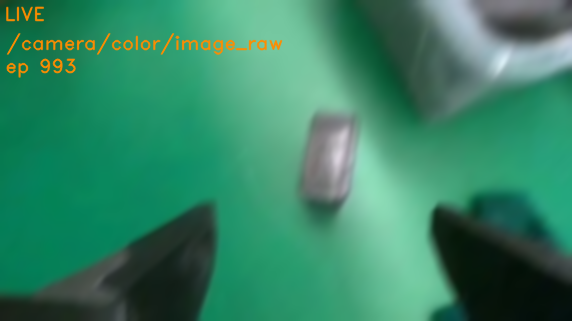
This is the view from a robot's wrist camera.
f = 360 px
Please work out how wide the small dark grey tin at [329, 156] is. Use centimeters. 3.1 cm.
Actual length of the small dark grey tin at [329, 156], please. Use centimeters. 5.9 cm.
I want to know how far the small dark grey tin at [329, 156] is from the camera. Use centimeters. 22.5 cm.
